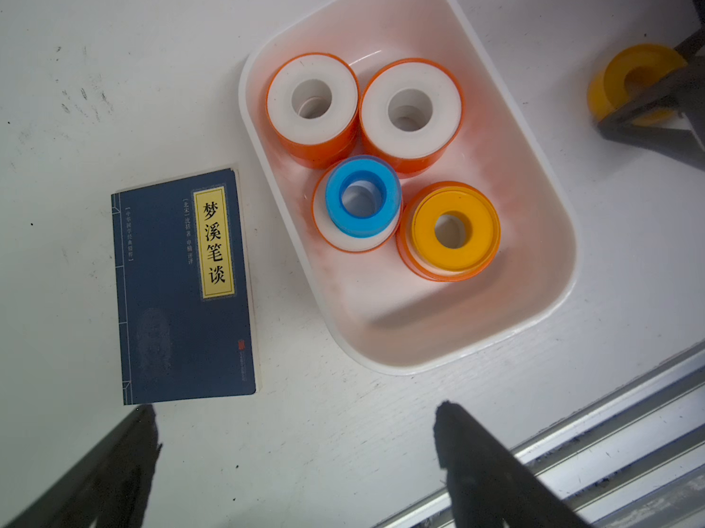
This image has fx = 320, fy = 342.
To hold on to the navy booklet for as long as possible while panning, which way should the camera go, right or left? left
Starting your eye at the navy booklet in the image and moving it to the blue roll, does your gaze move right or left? right
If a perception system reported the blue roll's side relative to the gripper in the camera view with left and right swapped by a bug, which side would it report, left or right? left
